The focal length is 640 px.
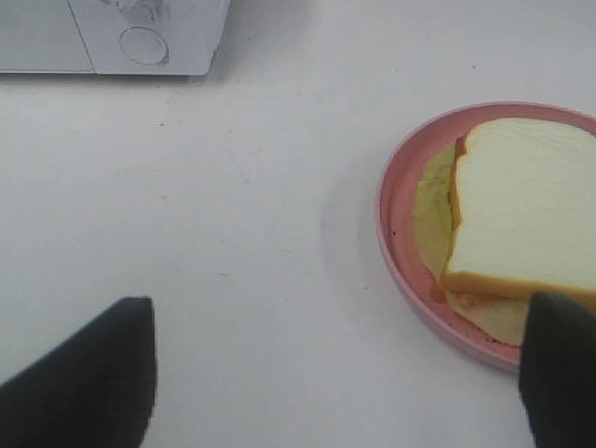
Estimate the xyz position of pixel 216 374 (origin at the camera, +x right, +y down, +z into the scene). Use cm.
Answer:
(-4.6, 8.5, 37.9)

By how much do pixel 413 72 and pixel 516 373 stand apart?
27.5 cm

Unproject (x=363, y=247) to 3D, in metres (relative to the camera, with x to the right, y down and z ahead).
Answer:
(0.044, 0.016, 0.426)

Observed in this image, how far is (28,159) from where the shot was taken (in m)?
0.494

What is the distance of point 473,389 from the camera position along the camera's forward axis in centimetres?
36.1

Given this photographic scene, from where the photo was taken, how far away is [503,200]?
0.381 metres

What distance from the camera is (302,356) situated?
381mm

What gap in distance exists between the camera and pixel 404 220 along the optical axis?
422 millimetres

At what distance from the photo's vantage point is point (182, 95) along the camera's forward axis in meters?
0.532

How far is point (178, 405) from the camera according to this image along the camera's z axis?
370 millimetres

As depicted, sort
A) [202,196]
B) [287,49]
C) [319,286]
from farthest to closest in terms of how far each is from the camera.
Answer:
[287,49] → [202,196] → [319,286]

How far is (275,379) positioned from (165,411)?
0.062 m

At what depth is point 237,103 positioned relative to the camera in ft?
1.711

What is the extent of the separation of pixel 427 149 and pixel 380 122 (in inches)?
2.55

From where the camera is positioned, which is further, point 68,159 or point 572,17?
point 572,17

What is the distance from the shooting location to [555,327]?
104 millimetres

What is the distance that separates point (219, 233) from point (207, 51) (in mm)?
162

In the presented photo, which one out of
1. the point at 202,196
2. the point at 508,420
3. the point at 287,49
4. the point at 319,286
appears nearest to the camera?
the point at 508,420

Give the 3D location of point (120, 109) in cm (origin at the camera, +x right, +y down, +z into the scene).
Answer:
(-14.4, -9.3, 52.5)

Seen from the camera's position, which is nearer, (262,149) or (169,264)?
(169,264)

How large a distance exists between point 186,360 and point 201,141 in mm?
182

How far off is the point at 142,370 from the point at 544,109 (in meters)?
0.400
